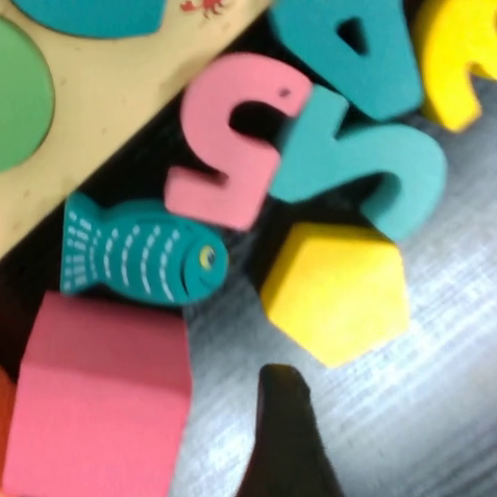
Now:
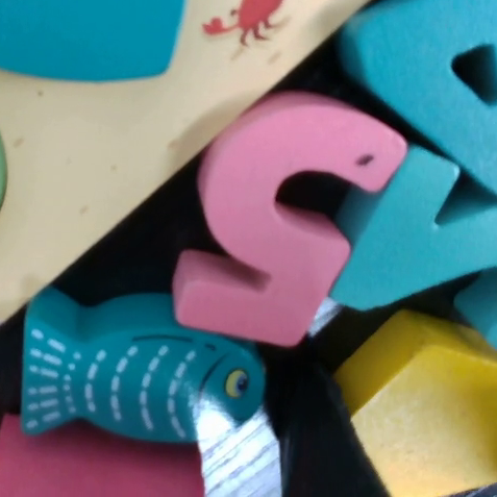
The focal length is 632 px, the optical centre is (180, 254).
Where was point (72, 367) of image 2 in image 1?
[95, 241]
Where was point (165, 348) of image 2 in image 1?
[157, 227]
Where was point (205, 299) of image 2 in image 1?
[184, 192]
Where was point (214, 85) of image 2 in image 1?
[187, 46]
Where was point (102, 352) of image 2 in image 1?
[115, 230]
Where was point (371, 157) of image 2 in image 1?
[288, 91]
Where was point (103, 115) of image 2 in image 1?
[117, 65]
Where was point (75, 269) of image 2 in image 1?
[97, 179]
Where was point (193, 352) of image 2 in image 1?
[177, 232]
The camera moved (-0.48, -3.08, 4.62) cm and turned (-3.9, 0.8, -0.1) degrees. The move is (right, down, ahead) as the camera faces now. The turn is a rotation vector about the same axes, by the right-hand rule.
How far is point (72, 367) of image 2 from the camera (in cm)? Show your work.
Same point in image 1: (95, 241)
Lens distortion: small
With the camera's turn undone = (95, 241) rotated by (3.9, -0.8, 0.1) degrees = (86, 198)
Shift in y = 198 − 367 = -169 px
Pixels from centre = 198 − 254 = -56 px
Depth = (focal length × move down − pixels from centre × move ahead) ÷ shift = (632 × (-3.08) − (-56) × 4.62) ÷ (-169) = (-1946.56 − (-258.72)) ÷ (-169) = -1687.84 ÷ (-169) = 10.0 cm
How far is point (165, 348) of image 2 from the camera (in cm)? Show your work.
Same point in image 1: (157, 227)
Lens distortion: small
With the camera's turn undone = (157, 227) rotated by (3.9, -0.8, 0.1) degrees = (148, 184)
Shift in y = 184 − 348 = -164 px
Pixels from centre = 184 − 254 = -70 px
Depth = (focal length × move down − pixels from centre × move ahead) ÷ shift = (632 × (-3.08) − (-70) × 4.62) ÷ (-164) = (-1946.56 − (-323.4)) ÷ (-164) = -1623.16 ÷ (-164) = 9.9 cm
